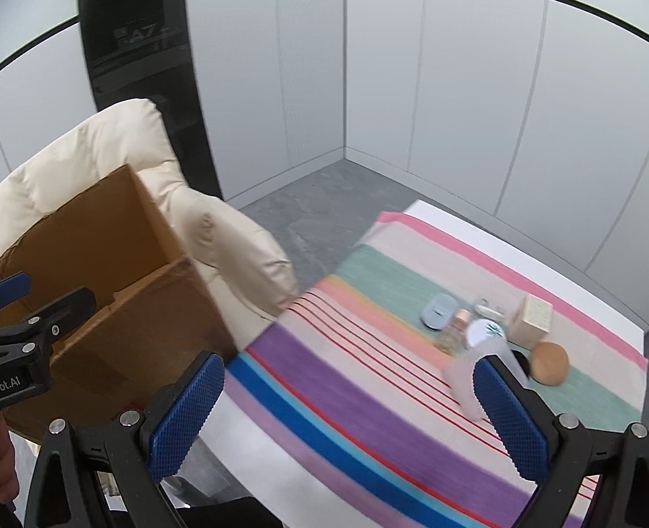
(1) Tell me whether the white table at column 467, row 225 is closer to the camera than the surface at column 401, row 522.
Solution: Nope
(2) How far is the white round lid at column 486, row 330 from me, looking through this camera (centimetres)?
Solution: 33.4 cm
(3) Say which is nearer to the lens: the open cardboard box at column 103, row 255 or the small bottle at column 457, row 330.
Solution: The small bottle
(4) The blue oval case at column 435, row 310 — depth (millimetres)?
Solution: 367 mm
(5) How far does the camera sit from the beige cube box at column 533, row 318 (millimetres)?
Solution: 300 mm
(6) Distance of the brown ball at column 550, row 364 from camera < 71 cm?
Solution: Yep
